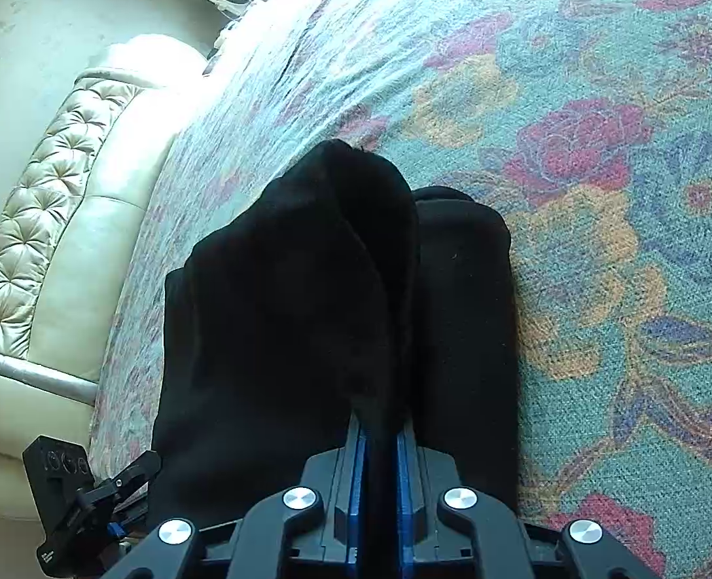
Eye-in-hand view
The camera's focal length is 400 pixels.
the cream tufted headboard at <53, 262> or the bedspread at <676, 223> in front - The bedspread.
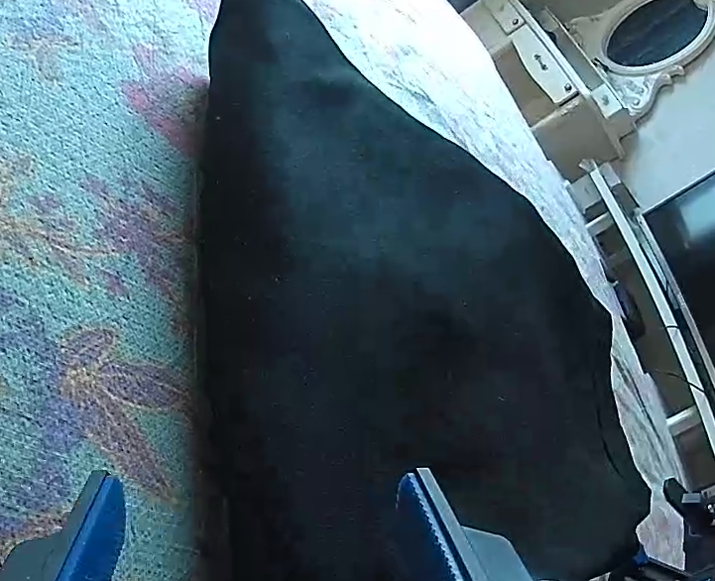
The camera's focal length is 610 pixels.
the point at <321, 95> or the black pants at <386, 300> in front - The black pants at <386, 300>.
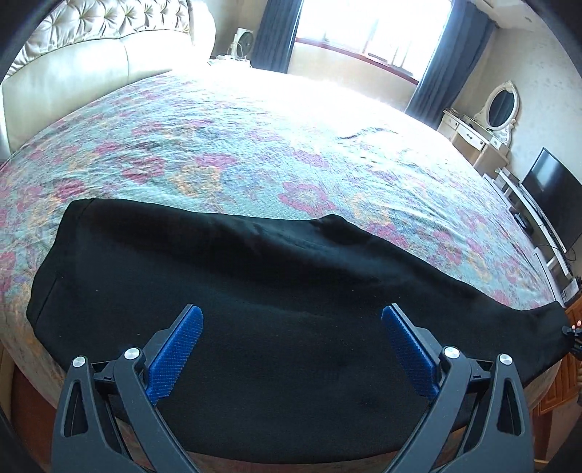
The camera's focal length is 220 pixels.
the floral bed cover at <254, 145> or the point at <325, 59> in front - The floral bed cover at <254, 145>.
